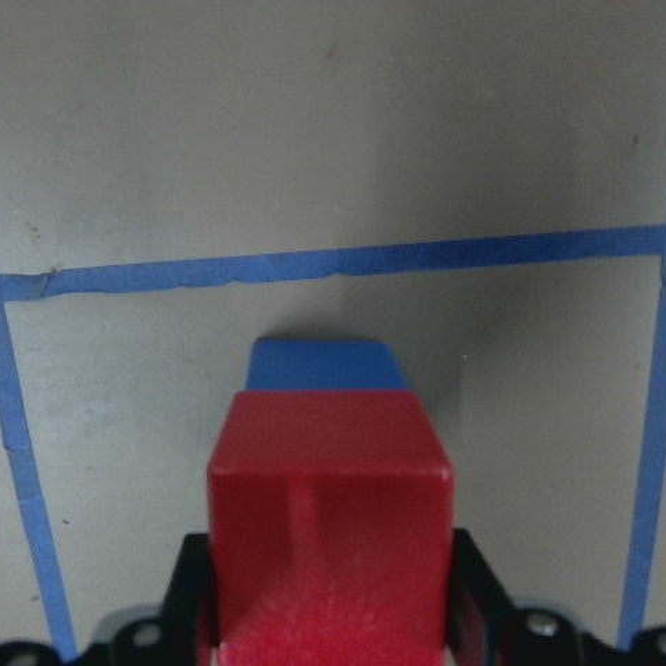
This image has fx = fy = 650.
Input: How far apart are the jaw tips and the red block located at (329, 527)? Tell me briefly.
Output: Estimated at 2.6 cm.
